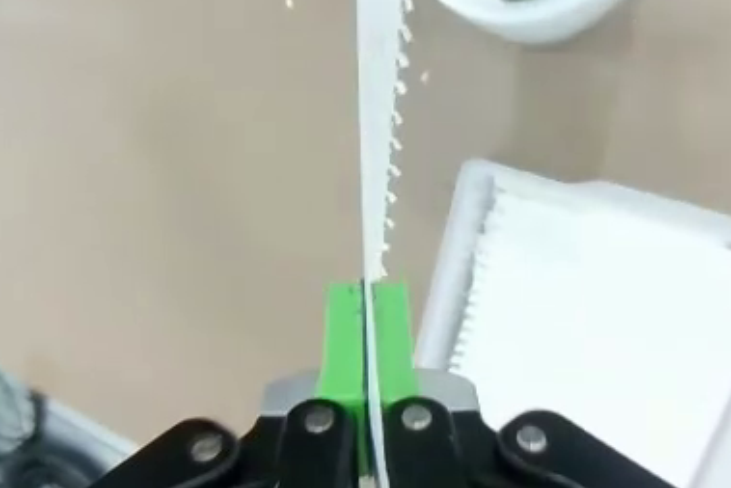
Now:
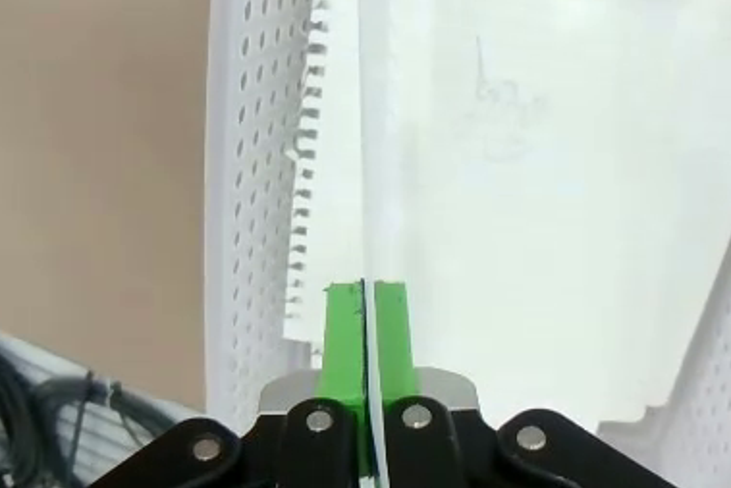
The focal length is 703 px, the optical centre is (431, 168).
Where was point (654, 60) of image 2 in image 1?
[672, 337]
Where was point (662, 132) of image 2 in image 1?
[672, 378]
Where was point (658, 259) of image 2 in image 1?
[662, 453]
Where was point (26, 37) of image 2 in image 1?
[242, 261]
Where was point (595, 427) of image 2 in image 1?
out of view
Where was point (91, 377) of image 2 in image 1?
out of view
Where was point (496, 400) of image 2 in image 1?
out of view
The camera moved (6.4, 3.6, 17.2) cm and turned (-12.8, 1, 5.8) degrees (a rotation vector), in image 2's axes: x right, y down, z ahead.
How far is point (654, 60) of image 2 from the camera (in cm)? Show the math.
Same point in image 1: (672, 337)
Lens distortion: too large to triangulate
Depth by eye ≈ 25.3 cm
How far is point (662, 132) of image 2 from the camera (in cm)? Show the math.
Same point in image 1: (672, 378)
Lens distortion: too large to triangulate
Depth by eye ≈ 26.3 cm
